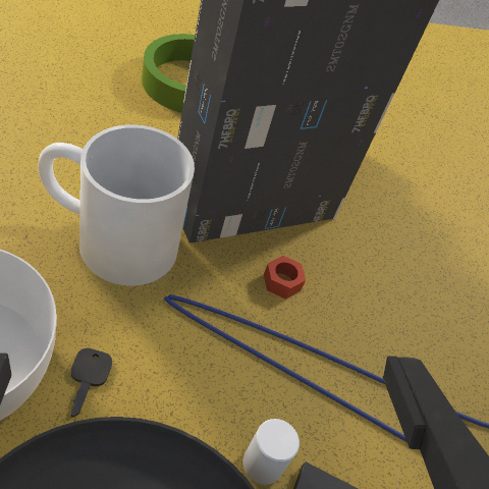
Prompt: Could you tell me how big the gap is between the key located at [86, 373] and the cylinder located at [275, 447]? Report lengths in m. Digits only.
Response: 0.095

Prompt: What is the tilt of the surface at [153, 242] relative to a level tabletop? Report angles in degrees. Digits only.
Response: 90

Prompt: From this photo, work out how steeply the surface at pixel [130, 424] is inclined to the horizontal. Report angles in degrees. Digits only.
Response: 75

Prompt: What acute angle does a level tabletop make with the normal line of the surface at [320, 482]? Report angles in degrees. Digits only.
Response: 90

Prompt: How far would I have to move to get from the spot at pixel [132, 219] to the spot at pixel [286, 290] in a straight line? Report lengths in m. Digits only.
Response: 0.128

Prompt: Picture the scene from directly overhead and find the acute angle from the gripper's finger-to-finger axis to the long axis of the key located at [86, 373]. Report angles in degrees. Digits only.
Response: 77

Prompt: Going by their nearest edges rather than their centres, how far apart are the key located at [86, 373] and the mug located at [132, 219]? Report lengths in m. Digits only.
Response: 0.056

